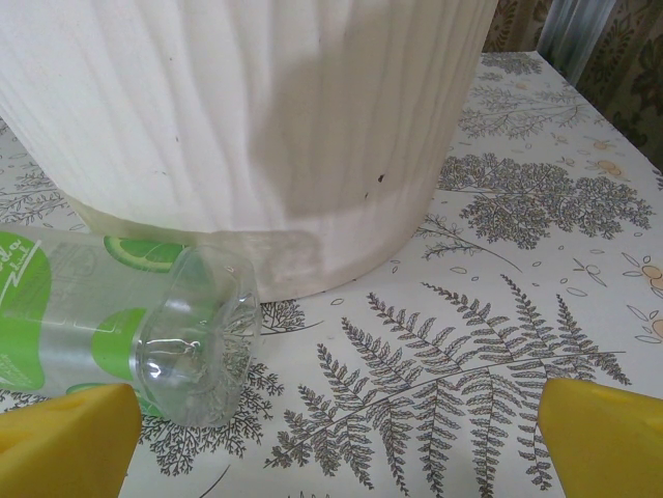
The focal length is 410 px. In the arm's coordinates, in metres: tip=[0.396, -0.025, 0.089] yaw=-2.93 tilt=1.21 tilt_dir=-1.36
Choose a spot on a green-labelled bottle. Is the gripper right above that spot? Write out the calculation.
Green-labelled bottle: pixel (124, 332)
Where the gripper would land: (338, 488)
Error right in the picture ≈ -0.066 m
Error up in the picture ≈ 0.030 m
Picture right, in the arm's axes = (cos(yaw), sin(yaw)) = (cos(-2.93), sin(-2.93)) = (-0.978, -0.210)
Picture up, in the arm's axes = (-sin(yaw), cos(yaw)) = (0.210, -0.978)
Move = error right · picture right + error up · picture up = -0.066 · (-0.978, -0.210) + 0.030 · (0.210, -0.978) = (0.071, -0.015) m
New position = tip + move = (0.396, -0.025) + (0.071, -0.015) = (0.467, -0.040) m
Length of the move = √(0.071² + (-0.015)²) = 0.073 m
Lined up (within 0.02 m)? 0.073 ≥ 0.02, so no
